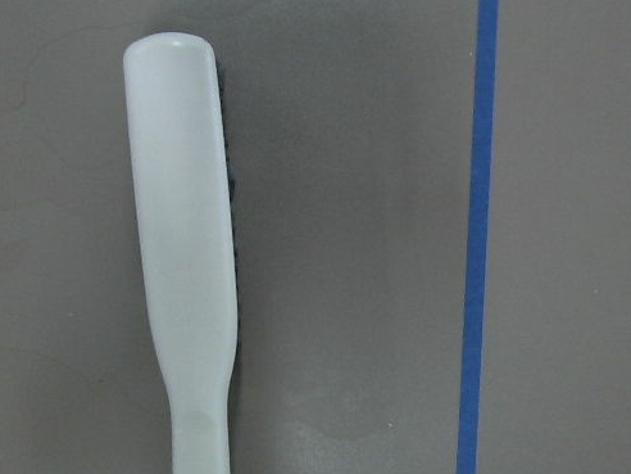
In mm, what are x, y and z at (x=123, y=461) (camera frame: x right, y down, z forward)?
(-99, 116, 301)

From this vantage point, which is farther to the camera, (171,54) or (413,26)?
(413,26)

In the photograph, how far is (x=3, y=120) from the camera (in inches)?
11.58

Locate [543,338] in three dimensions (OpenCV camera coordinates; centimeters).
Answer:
(11.7, 5.2, 30.7)

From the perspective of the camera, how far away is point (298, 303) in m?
0.30

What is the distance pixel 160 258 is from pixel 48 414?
4.60 inches

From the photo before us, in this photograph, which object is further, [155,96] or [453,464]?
[453,464]

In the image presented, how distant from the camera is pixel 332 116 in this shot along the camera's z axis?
0.30m

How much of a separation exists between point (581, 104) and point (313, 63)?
13.6 centimetres

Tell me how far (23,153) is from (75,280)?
0.225 ft

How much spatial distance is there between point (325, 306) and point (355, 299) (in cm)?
1.6

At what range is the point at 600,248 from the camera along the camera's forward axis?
0.31 meters

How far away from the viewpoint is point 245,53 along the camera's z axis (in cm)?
29.7

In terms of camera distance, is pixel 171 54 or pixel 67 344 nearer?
pixel 171 54

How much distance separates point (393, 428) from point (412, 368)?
3.3 centimetres

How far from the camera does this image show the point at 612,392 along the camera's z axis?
31.0cm

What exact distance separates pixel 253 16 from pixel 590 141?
0.18 meters

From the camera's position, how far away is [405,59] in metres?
0.30

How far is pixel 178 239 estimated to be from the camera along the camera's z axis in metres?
0.26

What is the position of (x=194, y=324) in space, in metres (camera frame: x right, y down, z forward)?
(-0.053, 0.038, 0.259)

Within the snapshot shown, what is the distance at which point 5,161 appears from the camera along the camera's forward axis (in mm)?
295
